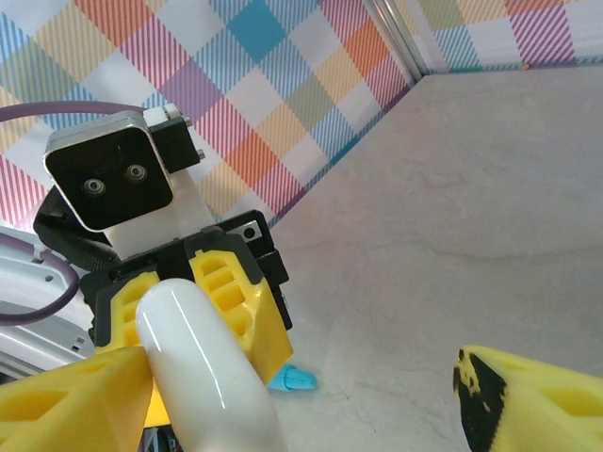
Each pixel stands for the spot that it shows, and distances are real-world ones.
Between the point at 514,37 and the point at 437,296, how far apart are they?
1.576 ft

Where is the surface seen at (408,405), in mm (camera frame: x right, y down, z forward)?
(110, 176, 364)

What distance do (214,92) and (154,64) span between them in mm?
113

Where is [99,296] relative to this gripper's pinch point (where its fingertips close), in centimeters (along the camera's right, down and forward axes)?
(-8.3, -0.7, 5.9)

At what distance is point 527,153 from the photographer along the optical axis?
1.588 feet

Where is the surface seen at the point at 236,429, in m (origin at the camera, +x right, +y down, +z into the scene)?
(-0.014, 0.046, 0.083)

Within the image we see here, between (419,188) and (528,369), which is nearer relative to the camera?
(528,369)

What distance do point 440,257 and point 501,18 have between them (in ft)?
1.439

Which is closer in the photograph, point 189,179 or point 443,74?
point 189,179

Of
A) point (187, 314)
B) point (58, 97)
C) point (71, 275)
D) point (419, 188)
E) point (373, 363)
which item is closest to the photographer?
point (187, 314)

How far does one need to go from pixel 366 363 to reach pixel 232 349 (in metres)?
0.367

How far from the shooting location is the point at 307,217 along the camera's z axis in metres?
0.724

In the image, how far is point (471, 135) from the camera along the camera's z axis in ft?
1.898

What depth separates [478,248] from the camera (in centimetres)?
43.4

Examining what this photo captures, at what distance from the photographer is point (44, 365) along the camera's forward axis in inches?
15.91

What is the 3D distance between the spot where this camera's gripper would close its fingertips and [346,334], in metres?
0.397

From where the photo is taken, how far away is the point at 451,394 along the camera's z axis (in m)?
0.346

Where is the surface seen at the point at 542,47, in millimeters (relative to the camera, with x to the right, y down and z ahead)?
(392, -288, 586)

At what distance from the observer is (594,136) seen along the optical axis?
17.16 inches

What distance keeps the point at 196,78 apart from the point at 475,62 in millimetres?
538

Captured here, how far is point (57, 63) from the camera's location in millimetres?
600

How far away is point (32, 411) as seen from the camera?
0.071 m

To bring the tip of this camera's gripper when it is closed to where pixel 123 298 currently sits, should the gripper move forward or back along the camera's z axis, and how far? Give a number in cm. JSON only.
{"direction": "forward", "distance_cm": 5.3}

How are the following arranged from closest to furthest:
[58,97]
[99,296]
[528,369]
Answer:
[528,369] → [99,296] → [58,97]

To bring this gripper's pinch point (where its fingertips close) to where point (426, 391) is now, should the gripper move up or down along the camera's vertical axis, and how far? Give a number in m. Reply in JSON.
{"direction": "down", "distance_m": 0.126}

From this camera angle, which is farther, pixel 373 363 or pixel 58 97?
pixel 58 97

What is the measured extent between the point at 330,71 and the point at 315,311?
523 mm
